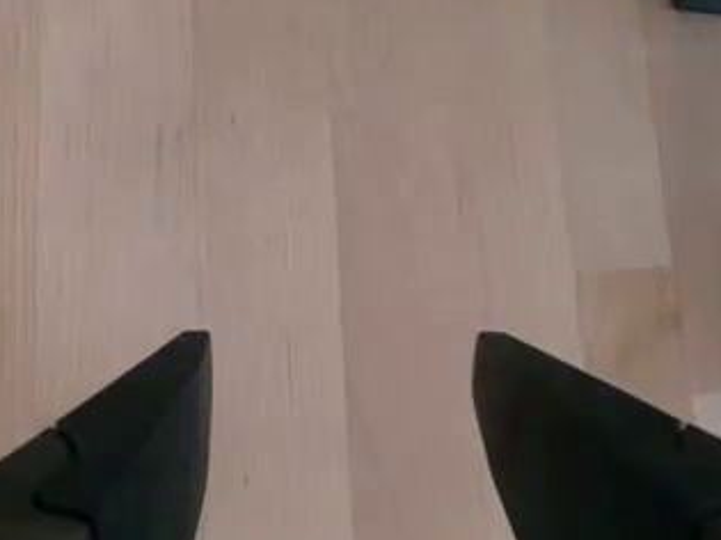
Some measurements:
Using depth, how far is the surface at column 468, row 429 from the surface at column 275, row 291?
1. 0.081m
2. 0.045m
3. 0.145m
1.
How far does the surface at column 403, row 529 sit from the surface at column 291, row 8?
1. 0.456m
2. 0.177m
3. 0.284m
2.
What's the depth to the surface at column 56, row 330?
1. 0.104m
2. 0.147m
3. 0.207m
3.
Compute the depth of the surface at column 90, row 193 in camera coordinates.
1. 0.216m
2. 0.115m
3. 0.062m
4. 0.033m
1.
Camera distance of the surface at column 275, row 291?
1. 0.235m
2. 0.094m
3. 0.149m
1.
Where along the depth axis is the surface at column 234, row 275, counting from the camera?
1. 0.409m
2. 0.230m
2.
